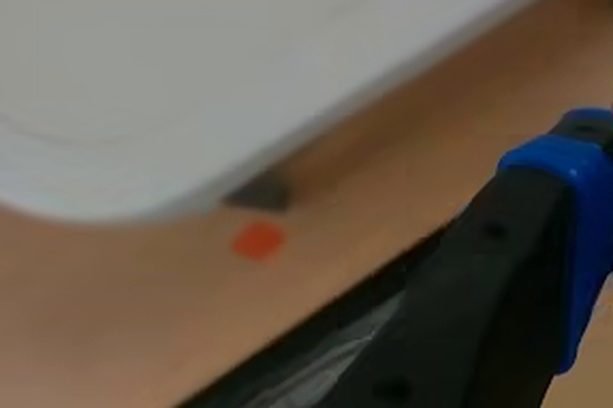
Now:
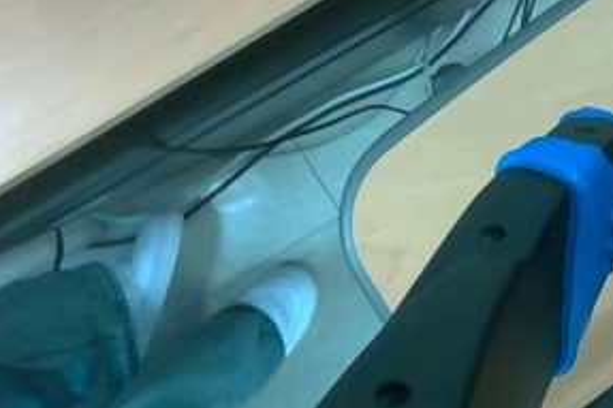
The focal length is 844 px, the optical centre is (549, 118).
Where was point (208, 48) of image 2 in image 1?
[201, 373]
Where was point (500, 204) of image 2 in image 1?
on the gripper
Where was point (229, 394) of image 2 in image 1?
out of view
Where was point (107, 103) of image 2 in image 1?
out of view
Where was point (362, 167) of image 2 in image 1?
out of view
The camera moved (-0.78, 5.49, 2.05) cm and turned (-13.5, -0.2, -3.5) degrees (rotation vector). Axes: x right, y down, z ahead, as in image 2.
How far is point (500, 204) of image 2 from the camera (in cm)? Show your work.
Same point in image 1: it moves with the camera, so can't triangulate
Estimated depth ≈ 10.0 cm
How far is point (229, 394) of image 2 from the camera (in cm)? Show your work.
Same point in image 1: out of view, so can't triangulate
Estimated depth ≈ 96.3 cm
